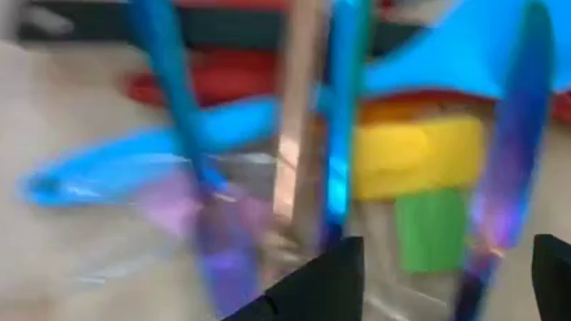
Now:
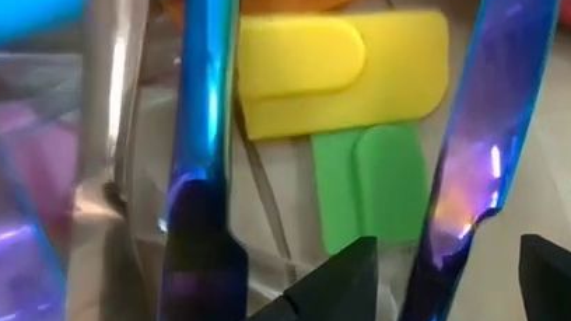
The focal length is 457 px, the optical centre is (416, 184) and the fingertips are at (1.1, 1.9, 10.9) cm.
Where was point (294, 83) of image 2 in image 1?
[385, 165]
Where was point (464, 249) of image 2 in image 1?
[488, 266]
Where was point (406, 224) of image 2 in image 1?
[456, 256]
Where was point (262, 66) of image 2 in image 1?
[367, 156]
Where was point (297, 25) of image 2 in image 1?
[388, 130]
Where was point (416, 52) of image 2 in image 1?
[461, 143]
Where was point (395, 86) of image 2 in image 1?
[448, 165]
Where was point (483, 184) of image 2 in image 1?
[502, 223]
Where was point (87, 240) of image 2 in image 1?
[268, 262]
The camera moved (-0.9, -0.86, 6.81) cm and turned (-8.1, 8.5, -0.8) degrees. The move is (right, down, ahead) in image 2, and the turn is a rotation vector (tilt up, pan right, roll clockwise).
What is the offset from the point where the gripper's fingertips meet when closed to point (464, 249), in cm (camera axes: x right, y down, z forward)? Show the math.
Match in image 1: (488, 266)
Lens distortion: small
Without the rotation = (488, 266) rotated by (8.1, -8.5, 0.8) degrees = (418, 200)
Disparity in y = 200 - 249 = -49 px
Pixels from centre = 200 - 184 = 16 px
Depth = (focal length · move down - pixels from centre · move ahead) / disparity = (457 · (-0.86) - 16 · 6.81) / (-49) = (-393.02 - 108.96) / (-49) = -501.98 / (-49) = 10.2 cm
Right of the camera = (x - centre x) · depth / focal length = (464 - 416) · 10.2 / 457 = 1.1 cm
Down from the camera = (y - centre y) · depth / focal length = (249 - 184) · 10.2 / 457 = 1.5 cm
From the fingertips = (right, down, depth) - fingertips = (1.1, 1.5, 10.2) - (1.1, 1.9, 10.9) = (0.0, -0.4, -0.7) cm
Is that point where the fingertips would close? yes
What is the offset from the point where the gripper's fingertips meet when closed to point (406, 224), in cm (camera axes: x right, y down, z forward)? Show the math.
Match in image 1: (456, 256)
Lens distortion: small
Without the rotation = (456, 256) rotated by (8.1, -8.5, 0.8) degrees = (387, 191)
Disparity in y = 191 - 224 = -33 px
Pixels from centre = 191 - 184 = 7 px
Depth = (focal length · move down - pixels from centre · move ahead) / disparity = (457 · (-0.86) - 7 · 6.81) / (-33) = (-393.02 - 47.67) / (-33) = -440.69 / (-33) = 13.4 cm
Right of the camera = (x - centre x) · depth / focal length = (406 - 416) · 13.4 / 457 = -0.3 cm
Down from the camera = (y - centre y) · depth / focal length = (224 - 184) · 13.4 / 457 = 1.2 cm
From the fingertips = (right, down, depth) - fingertips = (-0.3, 1.2, 13.4) - (1.1, 1.9, 10.9) = (-1.4, -0.7, 2.5) cm
Is that point where the fingertips would close? no
